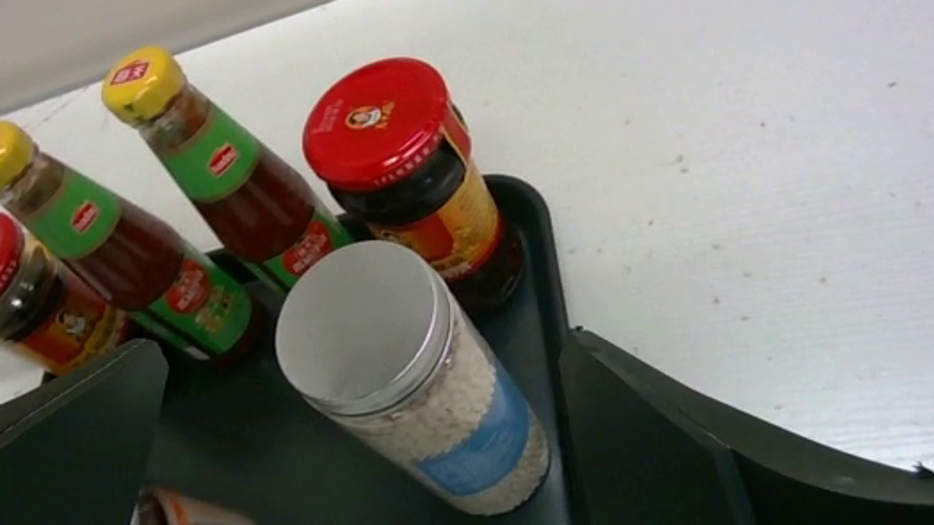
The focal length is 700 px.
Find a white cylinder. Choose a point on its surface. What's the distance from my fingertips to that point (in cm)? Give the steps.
Where the fingertips would meet: at (360, 351), depth ≈ 14.9 cm
White cylinder: at (426, 388), depth ≈ 21.4 cm
Forward = object depth − fingertip depth = 21.4 − 14.9 = 6.5 cm
Right of the fingertips ≈ 1.8 cm
Down from the fingertips ≈ 2.0 cm
Distance = √(forward² + right² + down²) = √(6.5² + 1.8² + 2.0²) = 7.0 cm
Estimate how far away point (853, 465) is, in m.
0.078
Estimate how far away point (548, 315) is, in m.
0.349
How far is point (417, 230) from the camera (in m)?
0.307
